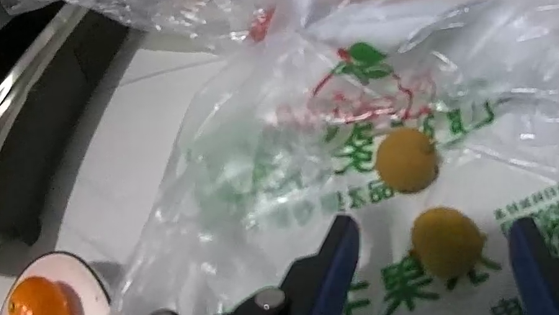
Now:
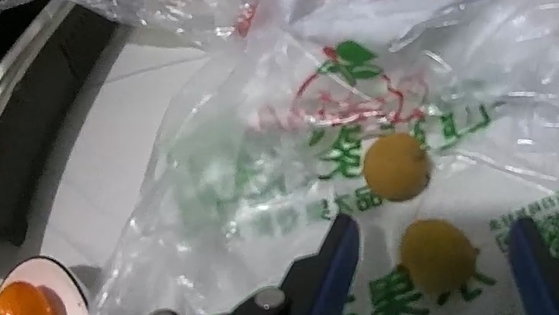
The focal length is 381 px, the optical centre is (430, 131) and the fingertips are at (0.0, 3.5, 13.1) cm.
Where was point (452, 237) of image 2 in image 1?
[460, 225]
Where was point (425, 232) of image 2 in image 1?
[434, 220]
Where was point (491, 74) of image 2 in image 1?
[493, 73]
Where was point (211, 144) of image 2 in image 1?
[230, 142]
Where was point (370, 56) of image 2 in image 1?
[380, 57]
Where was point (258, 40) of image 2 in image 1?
[275, 42]
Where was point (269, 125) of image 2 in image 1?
[286, 123]
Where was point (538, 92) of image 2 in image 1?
[539, 89]
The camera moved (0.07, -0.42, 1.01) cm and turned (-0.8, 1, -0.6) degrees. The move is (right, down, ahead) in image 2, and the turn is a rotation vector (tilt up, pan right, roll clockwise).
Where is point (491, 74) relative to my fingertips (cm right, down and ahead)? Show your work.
Same point in image 1: (493, 73)
Lens distortion: small
Corrected for the turn = (493, 73) rotated by (0.8, -1, 0.6) degrees = (487, 68)
Shift in y = 68 - 74 = -6 px, too small to triangulate
Depth: about 15.9 cm
Right of the camera = (x - centre x) * depth / focal length = (491 - 430) * 15.9 / 381 = 2.5 cm
Down from the camera = (y - centre y) * depth / focal length = (74 - 131) * 15.9 / 381 = -2.4 cm
From the fingertips = (right, down, depth) - fingertips = (2.5, -2.4, 15.9) - (0.0, 3.5, 13.1) = (2.5, -5.9, 2.8) cm
Between the fingers? no
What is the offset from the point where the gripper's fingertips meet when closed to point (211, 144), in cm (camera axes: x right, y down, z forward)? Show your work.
Same point in image 1: (230, 142)
Lens distortion: too large to triangulate
Depth: about 14.4 cm
Right of the camera: about -9.4 cm
Down from the camera: about 0.6 cm
From the fingertips = (right, down, depth) - fingertips = (-9.4, 0.6, 14.4) - (0.0, 3.5, 13.1) = (-9.4, -2.9, 1.3) cm
Between the fingers? no
